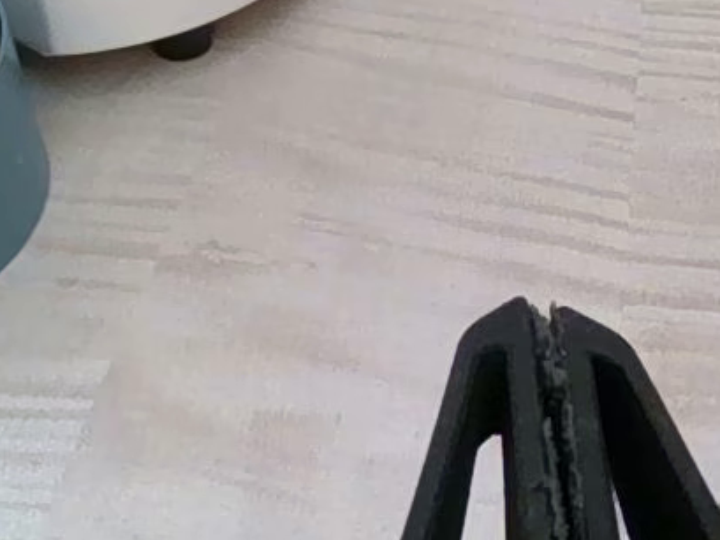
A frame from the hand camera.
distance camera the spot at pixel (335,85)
35.6 cm
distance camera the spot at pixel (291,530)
24.1 cm
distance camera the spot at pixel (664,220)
29.6 cm
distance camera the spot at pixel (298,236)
30.8 cm
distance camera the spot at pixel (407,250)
30.0 cm
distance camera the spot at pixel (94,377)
27.9 cm
